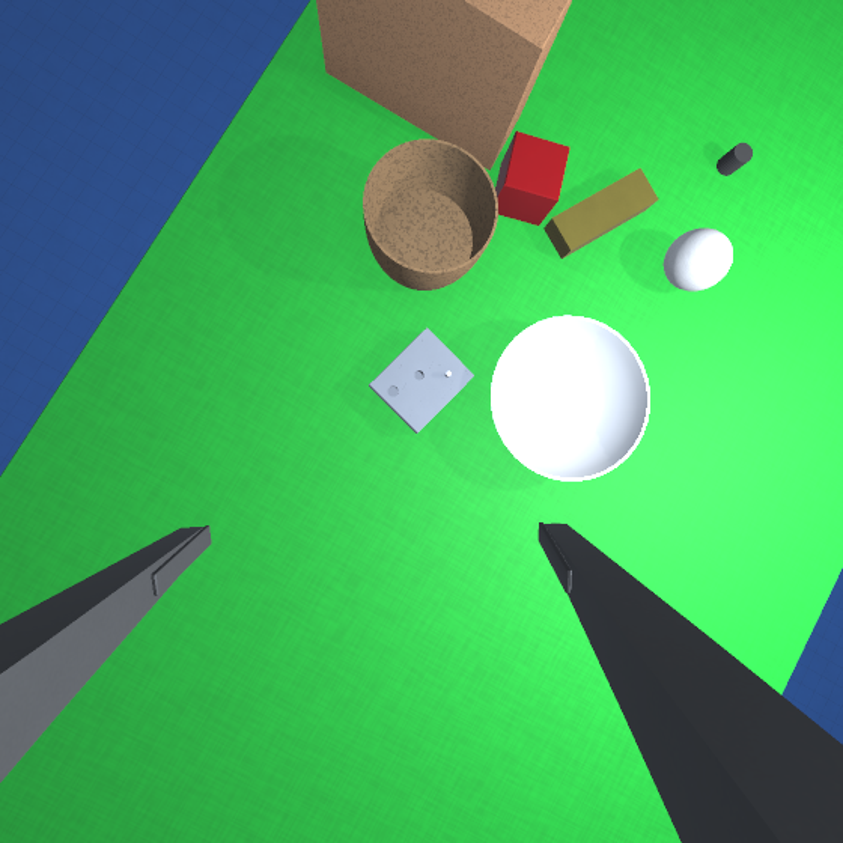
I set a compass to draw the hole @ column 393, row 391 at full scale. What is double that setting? 1.0cm
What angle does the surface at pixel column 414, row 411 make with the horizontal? 0°
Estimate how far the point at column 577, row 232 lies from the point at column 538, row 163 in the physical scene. 7.3cm
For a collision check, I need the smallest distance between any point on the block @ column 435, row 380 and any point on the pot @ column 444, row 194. 3.4cm
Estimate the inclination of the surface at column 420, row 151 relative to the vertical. 1°
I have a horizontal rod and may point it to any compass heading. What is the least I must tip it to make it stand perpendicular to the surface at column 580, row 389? 89°
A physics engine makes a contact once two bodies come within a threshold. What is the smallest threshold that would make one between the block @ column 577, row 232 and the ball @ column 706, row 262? 4.1cm
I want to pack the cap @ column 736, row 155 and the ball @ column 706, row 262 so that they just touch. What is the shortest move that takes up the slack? 8.6cm
